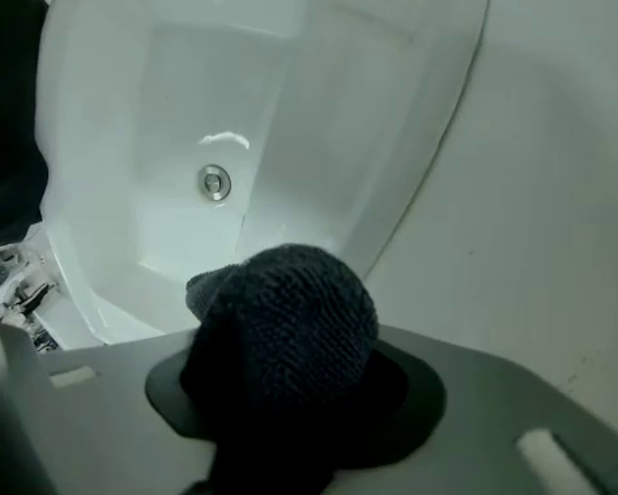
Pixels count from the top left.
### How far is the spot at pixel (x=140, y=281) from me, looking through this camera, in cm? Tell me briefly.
36.0cm from the camera.

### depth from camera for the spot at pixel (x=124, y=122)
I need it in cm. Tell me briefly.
Depth: 19.4cm.

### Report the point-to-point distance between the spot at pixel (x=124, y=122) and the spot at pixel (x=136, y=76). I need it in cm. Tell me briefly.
7.5cm

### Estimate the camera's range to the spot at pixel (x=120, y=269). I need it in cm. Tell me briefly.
Roughly 34.8cm from the viewpoint.

